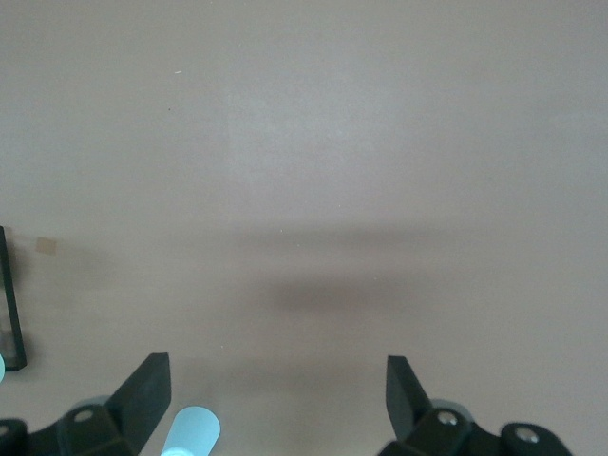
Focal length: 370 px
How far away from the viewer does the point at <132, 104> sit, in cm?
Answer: Approximately 51.1 cm.
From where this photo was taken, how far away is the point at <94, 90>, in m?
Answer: Approximately 0.509 m.
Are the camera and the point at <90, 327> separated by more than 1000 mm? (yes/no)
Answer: No.
